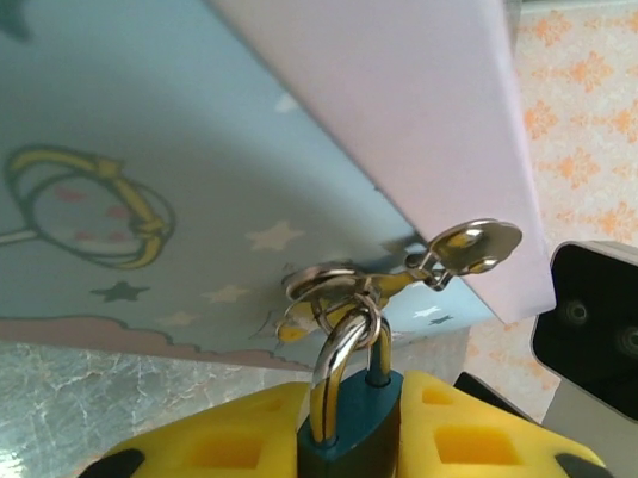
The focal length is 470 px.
Question: Give the distance from the end effector fingertips to the padlock @ (350, 429).
Answer: Approximately 23 mm

